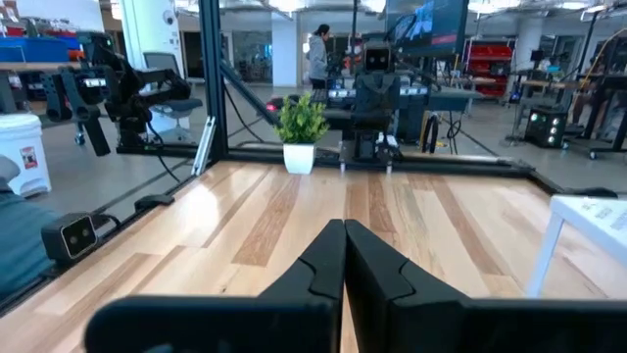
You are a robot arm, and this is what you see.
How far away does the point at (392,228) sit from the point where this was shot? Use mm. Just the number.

495

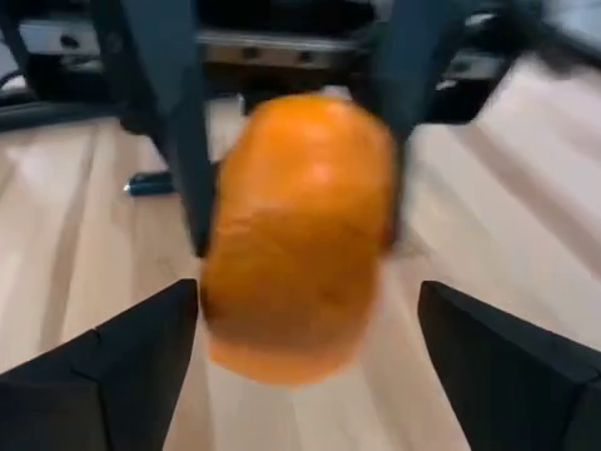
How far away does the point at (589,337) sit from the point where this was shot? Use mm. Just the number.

252

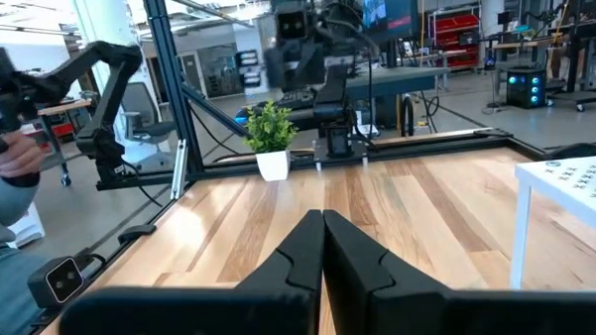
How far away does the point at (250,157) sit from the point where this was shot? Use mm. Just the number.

887

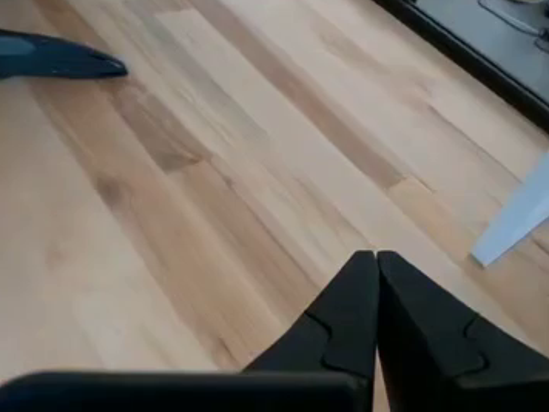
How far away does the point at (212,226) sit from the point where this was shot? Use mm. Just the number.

319

